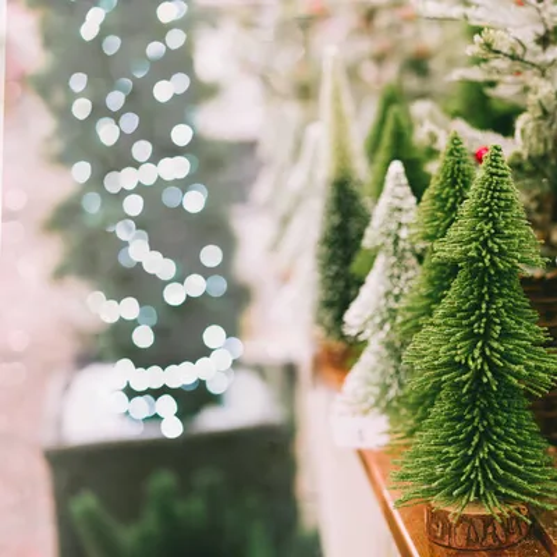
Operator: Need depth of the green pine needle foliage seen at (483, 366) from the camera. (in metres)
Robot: 0.809 metres
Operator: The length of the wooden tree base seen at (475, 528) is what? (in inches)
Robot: 2.5 inches
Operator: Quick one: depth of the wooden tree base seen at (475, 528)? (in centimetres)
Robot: 83.1 centimetres
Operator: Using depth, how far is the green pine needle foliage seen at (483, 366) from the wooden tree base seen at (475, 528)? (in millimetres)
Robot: 103 millimetres
